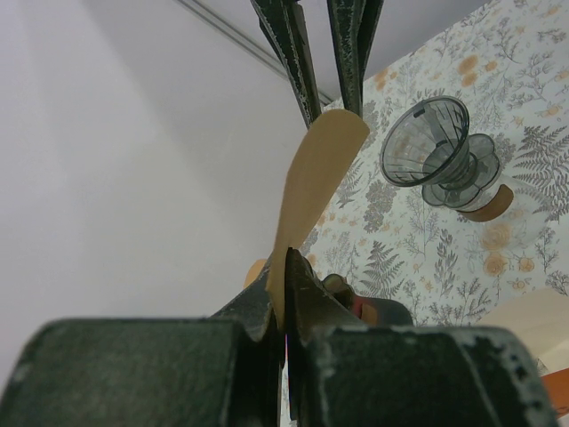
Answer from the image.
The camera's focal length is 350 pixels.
Tell me which of the surface at <147, 139> and the surface at <273, 61> is more distant from the lens. -> The surface at <273, 61>
Which of the surface at <433, 17> and the surface at <346, 93> is at the greater distance from the camera? -> The surface at <433, 17>
How far away from the viewer does the surface at <555, 95> sit? Use cm. -> 48.4 cm
Work out how far the surface at <21, 252> is from the camera's viewpoint. Use cm. -> 60.2 cm
Now find how far the surface at <380, 324> is from the surface at <433, 17>. Use cm. -> 68.8 cm
What's the range from the camera to the surface at <380, 324>? Use cm. -> 49.1 cm
Say how far the surface at <21, 252> is from the surface at <346, 93>. Use cm. -> 68.2 cm
